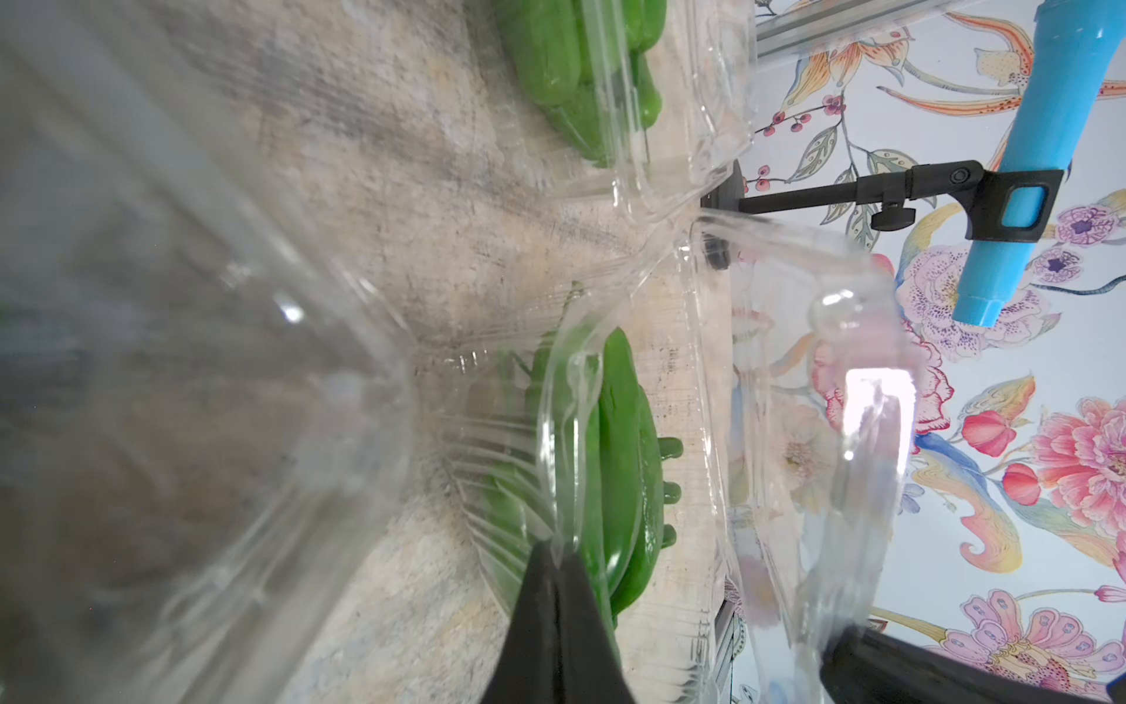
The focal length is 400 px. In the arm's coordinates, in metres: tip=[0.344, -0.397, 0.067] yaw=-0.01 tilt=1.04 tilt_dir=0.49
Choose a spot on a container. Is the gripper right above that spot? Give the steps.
Container: at (209, 377)
Where the gripper would land: (417, 509)
Gap right in the picture ≈ -0.050 m
Gap up in the picture ≈ 0.044 m
Picture right, in the arm's axes = (cos(yaw), sin(yaw)) = (cos(-0.01), sin(-0.01)) = (1.000, -0.010)
Picture up, in the arm's axes = (-sin(yaw), cos(yaw)) = (0.010, 1.000)
Move = gap right × picture right + gap up × picture up = -0.050 × (1.000, -0.010) + 0.044 × (0.010, 1.000) = (-0.050, 0.044) m
Goal = tip + move = (0.344, -0.397) + (-0.050, 0.044) = (0.294, -0.353) m
Distance to move = √((-0.050)² + 0.044²) = 0.067 m
Lined up (within 0.02 m)? 0.067 ≥ 0.02, so no
